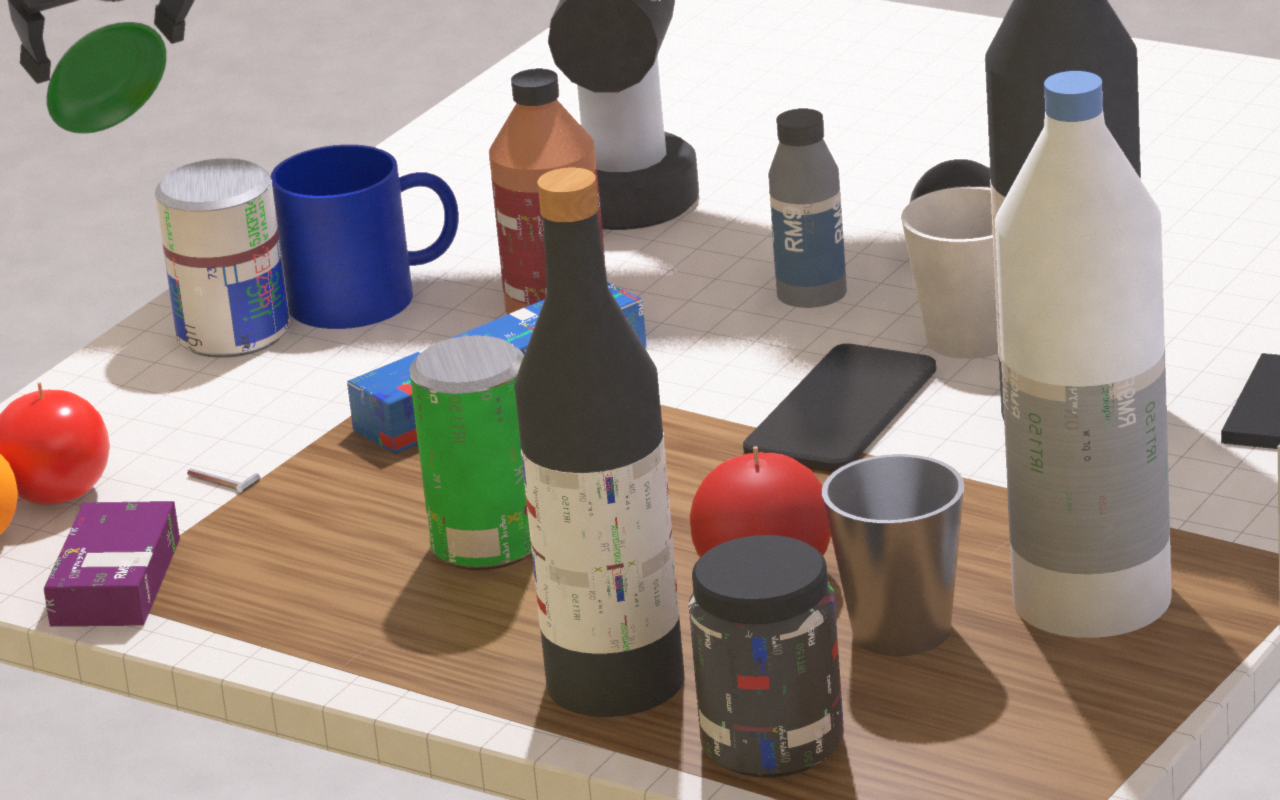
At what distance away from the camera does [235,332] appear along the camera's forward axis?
8.795 feet

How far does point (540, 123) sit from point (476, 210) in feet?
0.74

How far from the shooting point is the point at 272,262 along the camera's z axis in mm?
2680

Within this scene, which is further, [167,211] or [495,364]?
[167,211]

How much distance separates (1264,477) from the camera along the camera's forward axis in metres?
2.44

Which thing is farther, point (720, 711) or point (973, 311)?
point (973, 311)

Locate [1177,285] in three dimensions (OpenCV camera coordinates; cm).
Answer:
(34.2, -7.3, 267.4)

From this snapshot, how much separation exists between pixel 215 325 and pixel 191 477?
0.518ft

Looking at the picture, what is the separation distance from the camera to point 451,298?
274.3 cm

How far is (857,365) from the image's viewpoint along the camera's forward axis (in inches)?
102.07

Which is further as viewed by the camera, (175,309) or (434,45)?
(434,45)

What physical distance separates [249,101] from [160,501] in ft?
8.74

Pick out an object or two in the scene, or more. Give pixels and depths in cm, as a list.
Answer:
- can (223, 257): 265.6 cm
- mug (350, 234): 268.6 cm

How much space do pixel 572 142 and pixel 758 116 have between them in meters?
0.34

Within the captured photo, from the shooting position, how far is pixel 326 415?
2.61 metres

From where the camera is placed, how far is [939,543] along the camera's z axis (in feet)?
7.43

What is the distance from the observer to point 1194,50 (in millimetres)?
3005

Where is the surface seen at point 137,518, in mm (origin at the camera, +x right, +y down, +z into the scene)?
(-293, 69, 2454)
